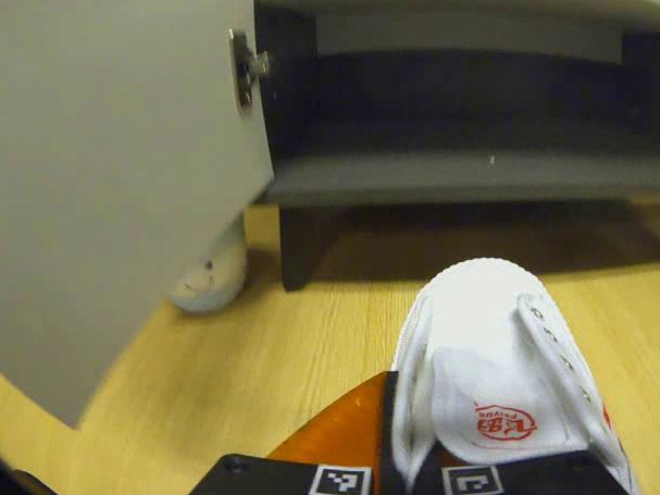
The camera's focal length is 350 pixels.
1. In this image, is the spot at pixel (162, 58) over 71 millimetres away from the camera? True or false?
true
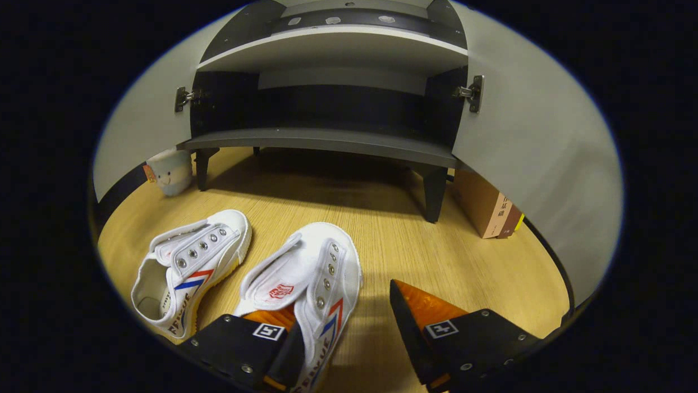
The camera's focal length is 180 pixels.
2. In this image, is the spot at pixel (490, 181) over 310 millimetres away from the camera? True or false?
false
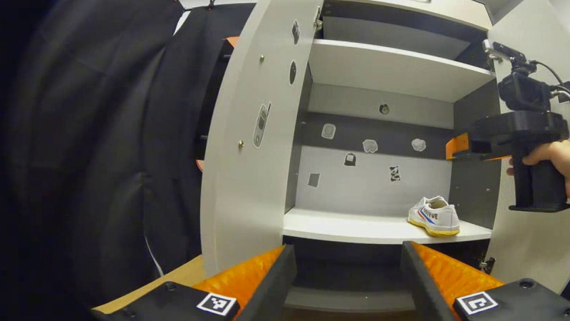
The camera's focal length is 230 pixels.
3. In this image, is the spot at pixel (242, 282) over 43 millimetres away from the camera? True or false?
true
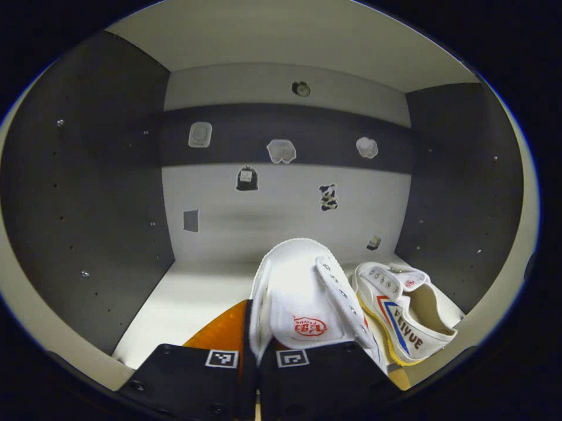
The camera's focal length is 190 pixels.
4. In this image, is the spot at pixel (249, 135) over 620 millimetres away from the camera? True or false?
false
